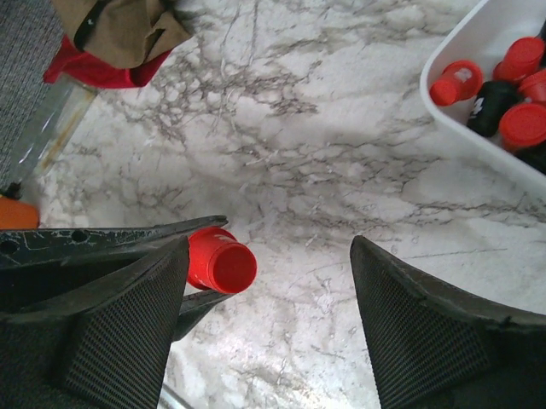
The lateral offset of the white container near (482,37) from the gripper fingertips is 203 millimeters right.
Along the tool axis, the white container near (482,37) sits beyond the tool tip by 245 millimeters.
